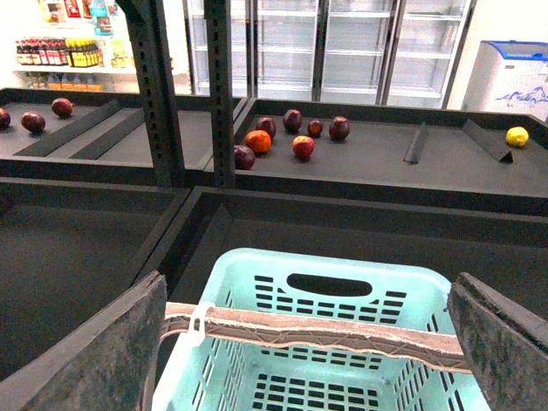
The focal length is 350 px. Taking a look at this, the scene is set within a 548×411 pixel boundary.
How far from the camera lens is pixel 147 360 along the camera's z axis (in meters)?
0.089

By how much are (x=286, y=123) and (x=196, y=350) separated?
1227 millimetres

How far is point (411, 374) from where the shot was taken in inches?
17.47

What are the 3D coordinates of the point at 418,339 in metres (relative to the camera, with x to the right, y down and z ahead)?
(0.085, 0.079, 0.202)

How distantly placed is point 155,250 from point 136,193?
267mm

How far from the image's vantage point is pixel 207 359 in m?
0.353

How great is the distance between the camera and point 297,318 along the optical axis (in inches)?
8.50

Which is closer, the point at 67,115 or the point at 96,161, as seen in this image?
the point at 96,161

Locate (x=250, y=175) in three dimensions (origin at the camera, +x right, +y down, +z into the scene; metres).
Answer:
(-0.062, -0.079, 0.938)

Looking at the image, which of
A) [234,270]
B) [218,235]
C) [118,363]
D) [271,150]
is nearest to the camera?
[118,363]

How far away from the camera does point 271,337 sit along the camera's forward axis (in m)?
0.211

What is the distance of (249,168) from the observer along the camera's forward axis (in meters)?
1.095

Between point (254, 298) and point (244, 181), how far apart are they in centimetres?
50.7

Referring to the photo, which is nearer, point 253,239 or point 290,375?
point 290,375

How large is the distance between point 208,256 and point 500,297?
0.678m

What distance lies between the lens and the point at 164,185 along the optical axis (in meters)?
0.888

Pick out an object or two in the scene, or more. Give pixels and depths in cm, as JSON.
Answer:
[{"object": "handle", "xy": [328, 332], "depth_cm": 20.5}, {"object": "basket", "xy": [257, 266], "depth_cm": 45.4}]

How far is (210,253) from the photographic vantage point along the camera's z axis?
2.420 ft
